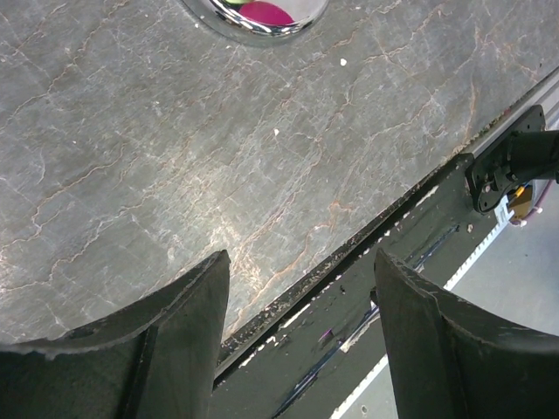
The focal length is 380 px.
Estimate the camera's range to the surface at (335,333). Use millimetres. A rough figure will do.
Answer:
360
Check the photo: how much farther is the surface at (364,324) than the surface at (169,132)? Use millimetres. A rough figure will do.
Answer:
106
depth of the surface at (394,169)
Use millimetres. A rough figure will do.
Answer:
387
